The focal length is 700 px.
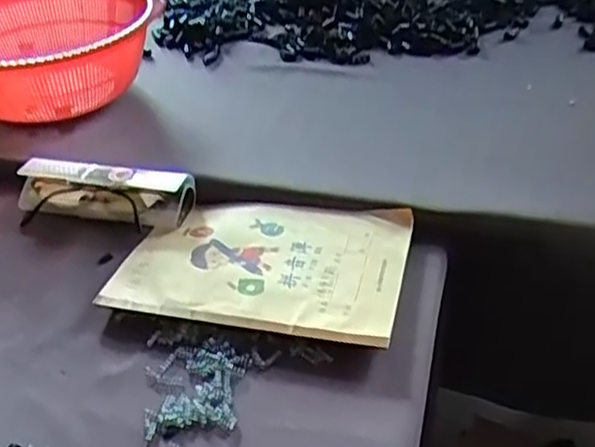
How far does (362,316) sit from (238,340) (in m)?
0.085

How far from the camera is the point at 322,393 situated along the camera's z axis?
1.452ft

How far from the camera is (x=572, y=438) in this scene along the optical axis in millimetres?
739

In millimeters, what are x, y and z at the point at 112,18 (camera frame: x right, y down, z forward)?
(-214, -237, 810)

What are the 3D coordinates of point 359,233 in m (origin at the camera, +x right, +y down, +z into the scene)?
(0.048, 0.008, 0.547)

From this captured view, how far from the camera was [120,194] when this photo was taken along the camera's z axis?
592 millimetres

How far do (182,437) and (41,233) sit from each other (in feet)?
0.870

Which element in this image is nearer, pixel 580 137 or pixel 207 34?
pixel 580 137

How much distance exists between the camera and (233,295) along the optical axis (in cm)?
49.4

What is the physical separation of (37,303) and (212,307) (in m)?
0.142

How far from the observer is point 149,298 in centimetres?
49.3

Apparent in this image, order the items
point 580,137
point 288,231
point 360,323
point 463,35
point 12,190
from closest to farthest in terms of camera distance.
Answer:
point 360,323
point 288,231
point 12,190
point 580,137
point 463,35

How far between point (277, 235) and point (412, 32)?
39.1 centimetres

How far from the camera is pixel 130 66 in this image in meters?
0.719

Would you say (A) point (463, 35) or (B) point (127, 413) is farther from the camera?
(A) point (463, 35)

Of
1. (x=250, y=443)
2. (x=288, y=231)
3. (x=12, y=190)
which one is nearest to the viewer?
(x=250, y=443)

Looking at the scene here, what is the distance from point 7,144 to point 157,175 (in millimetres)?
202

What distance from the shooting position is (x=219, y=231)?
1.821 ft

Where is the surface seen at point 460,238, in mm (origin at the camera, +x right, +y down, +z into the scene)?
(126, 12, 551)

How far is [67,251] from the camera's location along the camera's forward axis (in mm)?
572

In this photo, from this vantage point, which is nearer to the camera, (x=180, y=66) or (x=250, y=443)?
(x=250, y=443)

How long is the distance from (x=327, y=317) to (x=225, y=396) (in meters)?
0.089

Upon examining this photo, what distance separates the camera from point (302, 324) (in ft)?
1.537
